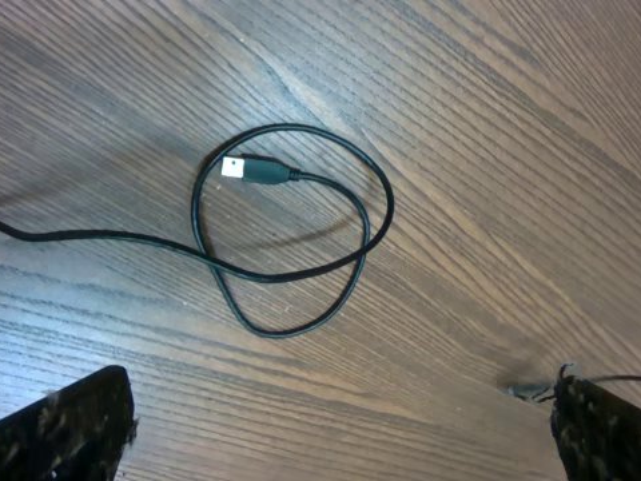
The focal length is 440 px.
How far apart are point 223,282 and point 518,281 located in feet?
0.799

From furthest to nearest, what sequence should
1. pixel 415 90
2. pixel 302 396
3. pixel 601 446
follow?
1. pixel 302 396
2. pixel 415 90
3. pixel 601 446

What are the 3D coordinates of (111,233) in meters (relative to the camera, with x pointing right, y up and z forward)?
(-0.125, 0.004, 0.268)

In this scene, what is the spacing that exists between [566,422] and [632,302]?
0.410 m

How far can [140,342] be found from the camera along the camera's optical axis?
291mm

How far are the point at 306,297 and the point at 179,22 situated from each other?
189 mm

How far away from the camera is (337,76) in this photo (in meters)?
0.276

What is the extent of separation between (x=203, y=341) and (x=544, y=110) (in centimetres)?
30.4

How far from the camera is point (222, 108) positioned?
0.867ft

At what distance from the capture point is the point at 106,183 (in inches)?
10.22

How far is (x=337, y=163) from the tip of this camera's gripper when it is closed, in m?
0.214

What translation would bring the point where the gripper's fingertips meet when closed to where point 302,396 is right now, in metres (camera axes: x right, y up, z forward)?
(-0.019, -0.086, 0.241)

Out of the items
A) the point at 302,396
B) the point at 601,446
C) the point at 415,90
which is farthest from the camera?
the point at 302,396

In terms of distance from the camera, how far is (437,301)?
0.344 metres

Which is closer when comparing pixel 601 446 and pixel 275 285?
pixel 601 446

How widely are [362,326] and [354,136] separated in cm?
14.2

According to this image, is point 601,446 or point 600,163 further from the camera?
point 600,163

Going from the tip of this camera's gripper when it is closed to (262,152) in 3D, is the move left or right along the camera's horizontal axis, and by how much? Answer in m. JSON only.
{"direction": "left", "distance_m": 0.042}

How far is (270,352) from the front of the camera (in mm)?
318

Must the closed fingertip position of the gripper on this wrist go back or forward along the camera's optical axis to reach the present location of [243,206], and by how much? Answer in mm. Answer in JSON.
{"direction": "forward", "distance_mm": 189}

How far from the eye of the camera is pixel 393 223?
31.5cm

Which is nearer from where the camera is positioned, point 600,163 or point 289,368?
point 289,368

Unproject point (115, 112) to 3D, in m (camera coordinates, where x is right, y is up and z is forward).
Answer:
(-0.115, 0.072, 0.251)

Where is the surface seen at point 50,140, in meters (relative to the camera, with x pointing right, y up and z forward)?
(-0.148, 0.055, 0.247)

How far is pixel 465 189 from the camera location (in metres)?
0.323

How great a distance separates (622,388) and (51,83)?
0.563 meters

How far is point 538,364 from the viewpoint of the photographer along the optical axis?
395 millimetres
